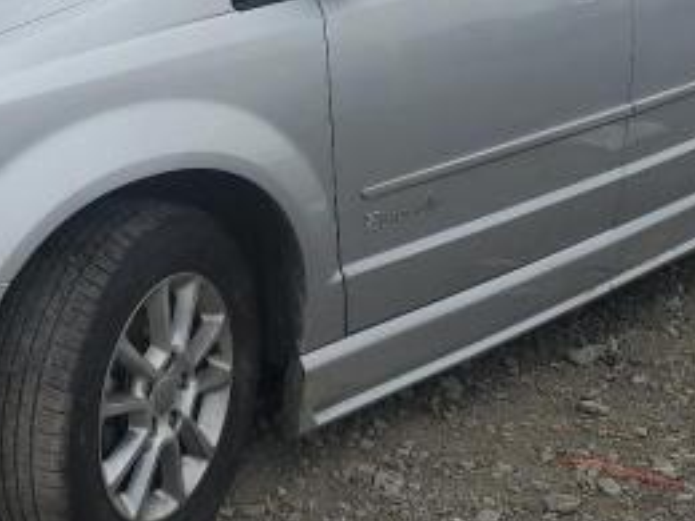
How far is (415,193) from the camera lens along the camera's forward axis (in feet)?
10.3

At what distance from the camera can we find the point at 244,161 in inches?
107

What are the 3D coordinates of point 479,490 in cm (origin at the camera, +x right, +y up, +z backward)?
(30, -52, -331)

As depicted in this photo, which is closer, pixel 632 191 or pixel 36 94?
pixel 36 94

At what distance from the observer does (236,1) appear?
2756 mm

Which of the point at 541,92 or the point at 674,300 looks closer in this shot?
the point at 541,92

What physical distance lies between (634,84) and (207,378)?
1.50m

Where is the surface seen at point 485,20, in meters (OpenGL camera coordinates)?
(0.32, 0.55, -3.22)

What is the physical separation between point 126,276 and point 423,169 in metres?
0.86

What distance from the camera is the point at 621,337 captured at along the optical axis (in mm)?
4216

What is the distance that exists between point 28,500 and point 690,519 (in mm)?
1539

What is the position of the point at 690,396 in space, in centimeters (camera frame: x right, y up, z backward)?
(90, -35, -390)

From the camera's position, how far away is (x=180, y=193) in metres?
2.74

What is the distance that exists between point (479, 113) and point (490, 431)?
84 centimetres

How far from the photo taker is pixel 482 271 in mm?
3398

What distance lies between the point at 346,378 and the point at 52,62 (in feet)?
3.34

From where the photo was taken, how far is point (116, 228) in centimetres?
257

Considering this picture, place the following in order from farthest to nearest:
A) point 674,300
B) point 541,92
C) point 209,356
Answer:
point 674,300
point 541,92
point 209,356

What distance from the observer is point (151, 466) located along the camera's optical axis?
2.77m

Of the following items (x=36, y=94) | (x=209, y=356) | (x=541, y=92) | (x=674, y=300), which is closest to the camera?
(x=36, y=94)

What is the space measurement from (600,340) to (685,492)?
2.77 feet

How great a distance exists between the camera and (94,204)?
255 centimetres
